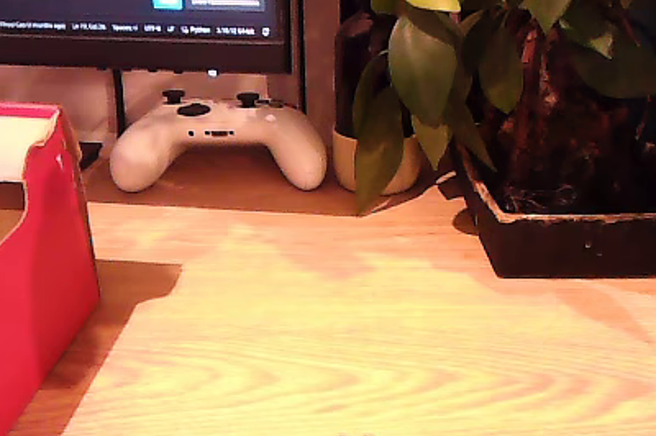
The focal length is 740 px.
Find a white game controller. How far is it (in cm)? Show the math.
Location: (181, 125)
Opposite edges: (116, 141), (320, 139)
Span in the image = √((320 - 116)² + (141 - 139)²) = 204 px
Actual span ≈ 15.1 cm
Depth = focal length × actual span / span in the image = 740 × 15.1 / 204 = 54.8 cm
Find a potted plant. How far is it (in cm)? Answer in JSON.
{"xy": [604, 59], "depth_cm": 40.3}
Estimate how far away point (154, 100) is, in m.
0.58
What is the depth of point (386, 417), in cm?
33.9
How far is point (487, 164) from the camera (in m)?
0.48
